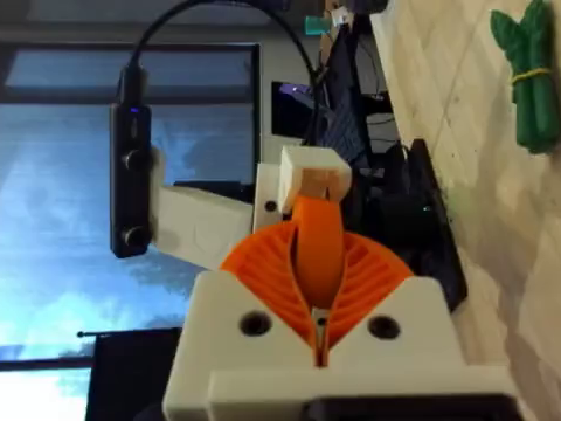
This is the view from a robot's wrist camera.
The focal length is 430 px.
### I need to know if pixel [23, 239] is closer than 300 centimetres to the camera.
Yes.

### Given pixel [16, 184] and pixel [510, 252], return the one closer to the camera. Tell me briefly.
Of pixel [16, 184] and pixel [510, 252], nearest the camera position is pixel [510, 252].

### From the camera, how far is pixel [283, 294] (cm)? Tell me briefly.
Along the camera's viewing axis, pixel [283, 294] is 12.3 centimetres out.

### I want the one farther from the camera, pixel [22, 187] or pixel [538, 236]. Tell me briefly.
Seen from the camera, of pixel [22, 187] and pixel [538, 236] the further one is pixel [22, 187].

### Looking at this photo, what's the depth of pixel [192, 247] (cm)? Tell me briefly.
Pixel [192, 247] sits 34.7 centimetres from the camera.

### Find the real distance, not the image one, between pixel [283, 294] and pixel [16, 184]. In cm, please. Tell me briefly.
The direct distance between pixel [283, 294] and pixel [16, 184] works out to 146.7 centimetres.

